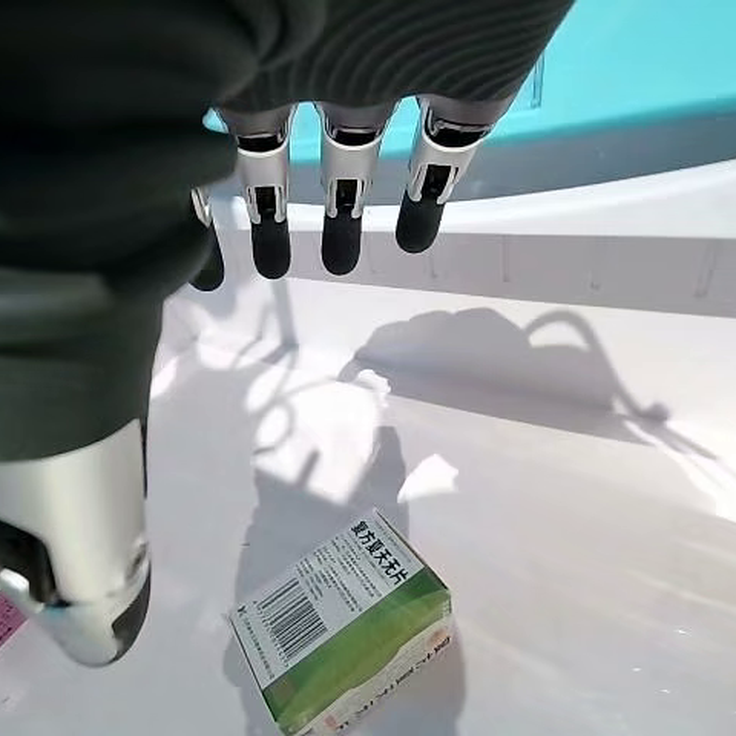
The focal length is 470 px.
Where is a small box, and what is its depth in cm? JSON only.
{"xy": [339, 623], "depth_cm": 15.5}
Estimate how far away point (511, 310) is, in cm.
21.8
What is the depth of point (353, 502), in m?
0.25
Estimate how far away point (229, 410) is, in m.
0.32
